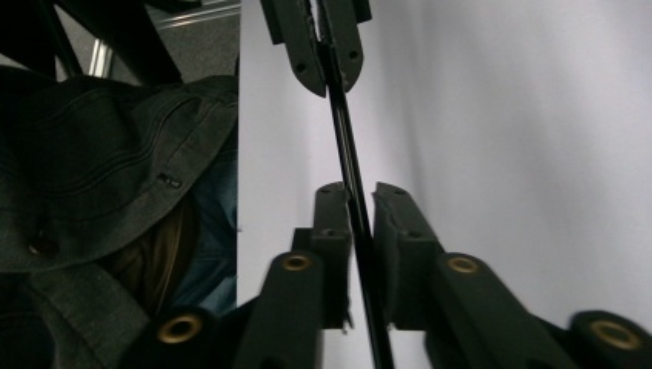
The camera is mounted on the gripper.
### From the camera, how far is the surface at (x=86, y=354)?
Around 231 millimetres.

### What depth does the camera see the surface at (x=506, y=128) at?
Roughly 179 millimetres.

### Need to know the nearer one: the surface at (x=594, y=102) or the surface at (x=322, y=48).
The surface at (x=322, y=48), it seems.

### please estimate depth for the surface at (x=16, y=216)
It's 214 millimetres away.

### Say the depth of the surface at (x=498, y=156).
176 millimetres or so.

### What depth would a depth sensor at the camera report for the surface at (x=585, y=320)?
The depth is 52 millimetres.

